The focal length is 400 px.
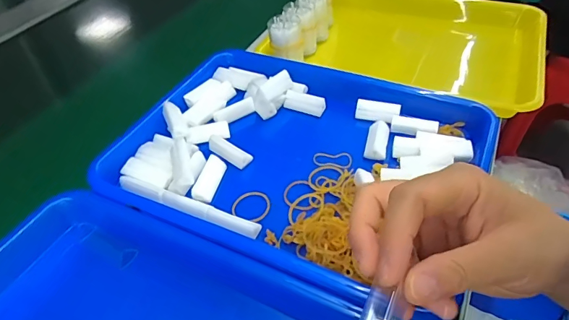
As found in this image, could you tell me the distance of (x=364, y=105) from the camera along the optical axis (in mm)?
427

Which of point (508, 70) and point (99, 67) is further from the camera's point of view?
point (99, 67)

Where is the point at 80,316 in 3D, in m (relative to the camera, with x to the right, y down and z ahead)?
(-0.158, 0.121, 0.315)

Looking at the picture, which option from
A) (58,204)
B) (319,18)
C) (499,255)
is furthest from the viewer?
(319,18)

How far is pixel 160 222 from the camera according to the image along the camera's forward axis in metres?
0.328

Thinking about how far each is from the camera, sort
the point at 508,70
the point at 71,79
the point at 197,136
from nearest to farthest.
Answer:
the point at 197,136, the point at 508,70, the point at 71,79

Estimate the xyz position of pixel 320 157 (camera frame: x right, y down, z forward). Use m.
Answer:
(0.035, -0.002, 0.393)

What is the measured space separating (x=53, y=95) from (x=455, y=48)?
1143 mm

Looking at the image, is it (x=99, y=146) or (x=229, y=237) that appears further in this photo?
(x=99, y=146)

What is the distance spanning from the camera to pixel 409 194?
192 mm

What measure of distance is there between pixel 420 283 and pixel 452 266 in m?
0.018

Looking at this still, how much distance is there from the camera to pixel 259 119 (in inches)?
17.68

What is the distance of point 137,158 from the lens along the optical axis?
387 mm

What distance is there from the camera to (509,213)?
0.201 m

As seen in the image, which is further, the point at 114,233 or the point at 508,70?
the point at 508,70

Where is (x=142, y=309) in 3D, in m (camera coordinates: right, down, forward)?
(-0.112, 0.118, 0.318)

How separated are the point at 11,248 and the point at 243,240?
18.9cm

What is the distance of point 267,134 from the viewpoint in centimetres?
45.3

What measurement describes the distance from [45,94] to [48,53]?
0.125 metres

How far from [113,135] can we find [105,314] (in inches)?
44.09

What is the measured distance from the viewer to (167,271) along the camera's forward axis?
12.91 inches

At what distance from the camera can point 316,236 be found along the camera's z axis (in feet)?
1.066

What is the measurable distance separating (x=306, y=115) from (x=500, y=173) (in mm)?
837
